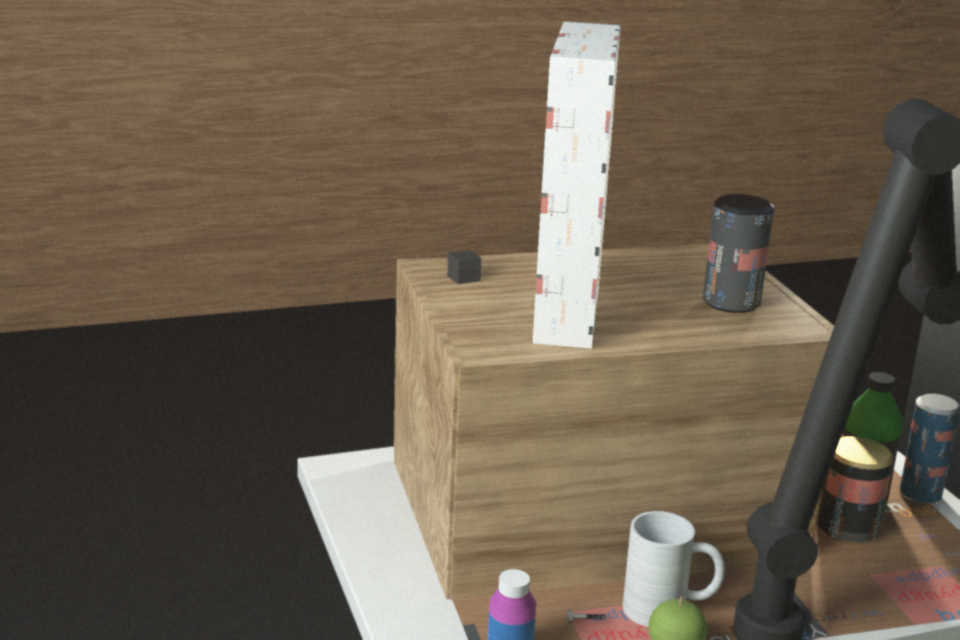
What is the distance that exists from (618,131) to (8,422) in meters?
1.871

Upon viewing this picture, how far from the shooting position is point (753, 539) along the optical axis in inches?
52.43

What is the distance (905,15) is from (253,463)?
2.445 metres

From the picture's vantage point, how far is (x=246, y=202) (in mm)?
3515

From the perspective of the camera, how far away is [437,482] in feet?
4.656

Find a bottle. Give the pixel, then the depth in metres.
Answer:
(512,608), 1.280 metres

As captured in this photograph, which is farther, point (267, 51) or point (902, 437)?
point (267, 51)

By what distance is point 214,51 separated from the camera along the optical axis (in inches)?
131.15

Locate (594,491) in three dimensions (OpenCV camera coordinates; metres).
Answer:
(0.124, 0.185, 1.399)

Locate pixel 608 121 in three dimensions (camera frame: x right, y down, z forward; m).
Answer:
(0.125, -0.193, 1.257)

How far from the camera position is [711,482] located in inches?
56.45

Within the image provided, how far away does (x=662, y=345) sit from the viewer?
1.368 m

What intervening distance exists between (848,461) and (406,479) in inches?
20.84

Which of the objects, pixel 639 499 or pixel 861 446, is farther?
pixel 861 446

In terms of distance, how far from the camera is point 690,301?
1.485 meters

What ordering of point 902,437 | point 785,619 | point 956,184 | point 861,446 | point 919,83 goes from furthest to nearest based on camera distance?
point 919,83
point 902,437
point 956,184
point 861,446
point 785,619

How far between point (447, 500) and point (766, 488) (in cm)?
36.6

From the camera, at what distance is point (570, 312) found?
4.395ft
